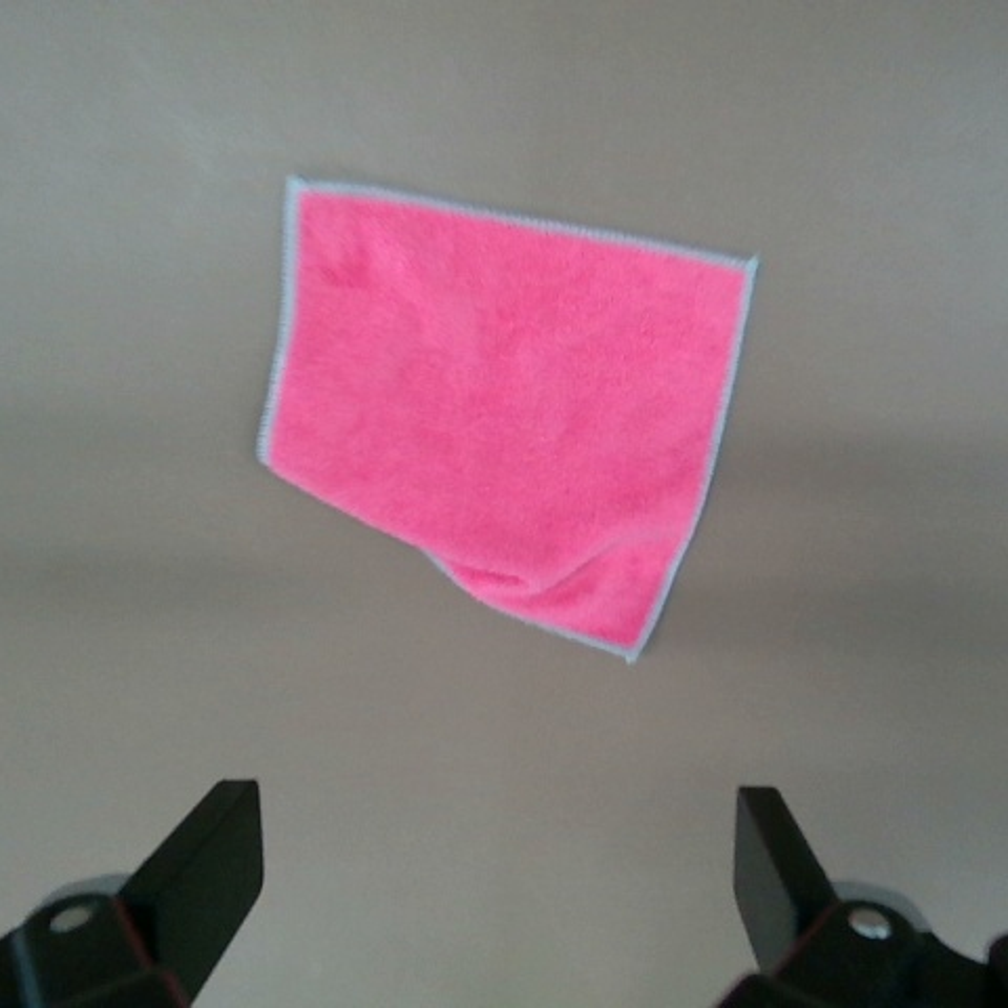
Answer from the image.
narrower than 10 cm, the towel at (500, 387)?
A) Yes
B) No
B) No
